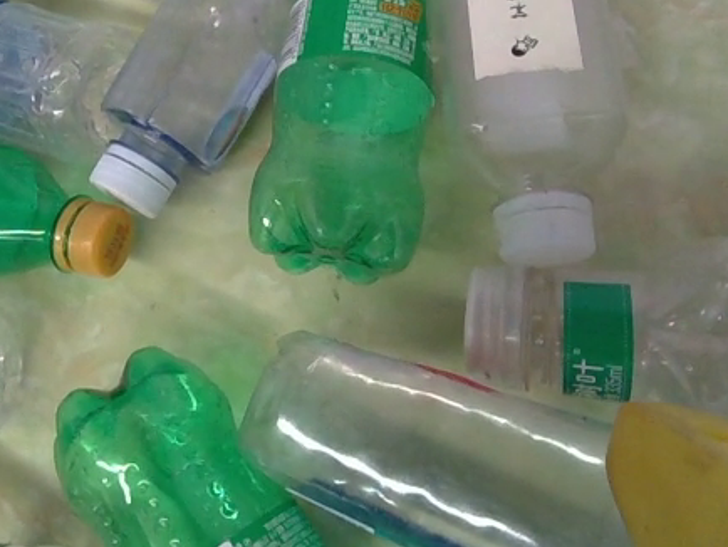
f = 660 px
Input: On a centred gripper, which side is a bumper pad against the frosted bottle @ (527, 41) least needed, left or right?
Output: left
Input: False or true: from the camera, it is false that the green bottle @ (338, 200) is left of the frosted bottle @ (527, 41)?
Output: false
